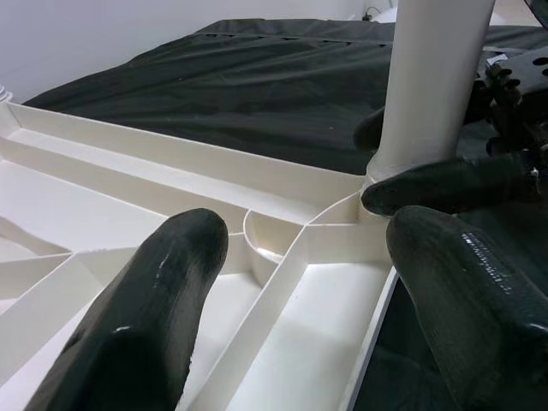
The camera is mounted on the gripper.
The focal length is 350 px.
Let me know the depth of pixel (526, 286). 6 cm
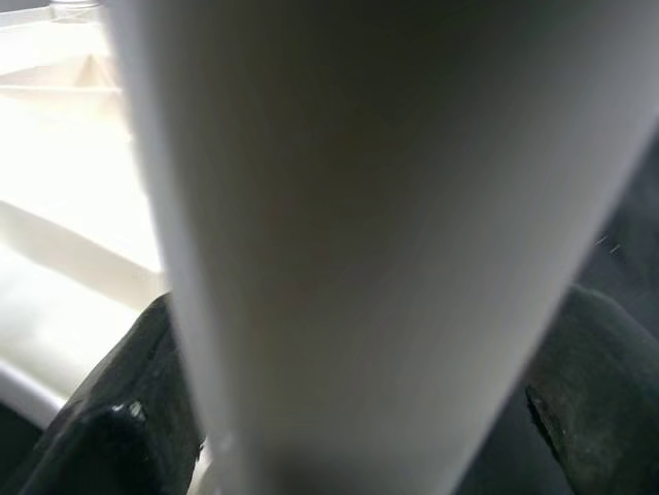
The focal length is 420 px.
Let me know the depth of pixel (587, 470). 7 cm
